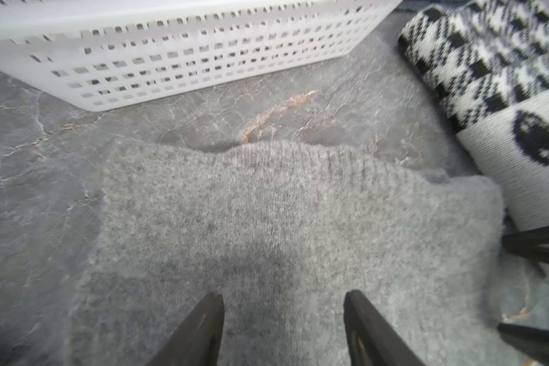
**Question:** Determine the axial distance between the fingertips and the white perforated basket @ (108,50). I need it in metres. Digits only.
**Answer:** 0.079

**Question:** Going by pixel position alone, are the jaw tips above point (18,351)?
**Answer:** yes

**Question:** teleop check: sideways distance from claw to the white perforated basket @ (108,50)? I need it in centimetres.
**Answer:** 9.8 left

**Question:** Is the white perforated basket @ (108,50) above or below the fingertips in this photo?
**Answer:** above

